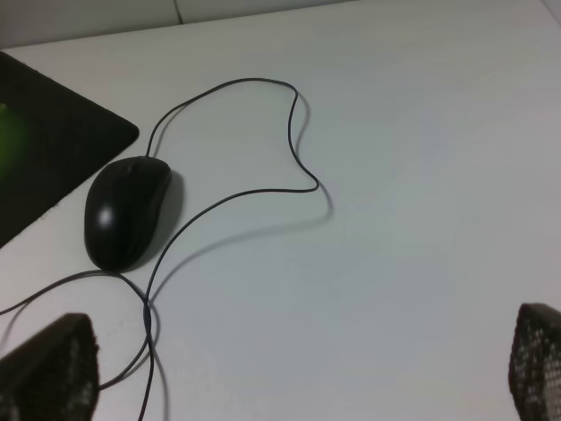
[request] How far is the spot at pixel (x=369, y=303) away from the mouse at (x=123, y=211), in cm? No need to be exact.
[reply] 21cm.
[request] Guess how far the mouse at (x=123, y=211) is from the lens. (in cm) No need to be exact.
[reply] 44cm.
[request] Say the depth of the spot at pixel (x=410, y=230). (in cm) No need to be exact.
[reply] 45cm.
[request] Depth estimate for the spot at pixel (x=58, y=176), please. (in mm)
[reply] 516mm.
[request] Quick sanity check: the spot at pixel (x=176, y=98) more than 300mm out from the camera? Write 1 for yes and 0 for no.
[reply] 1
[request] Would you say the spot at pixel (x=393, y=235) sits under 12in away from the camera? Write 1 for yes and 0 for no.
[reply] 0
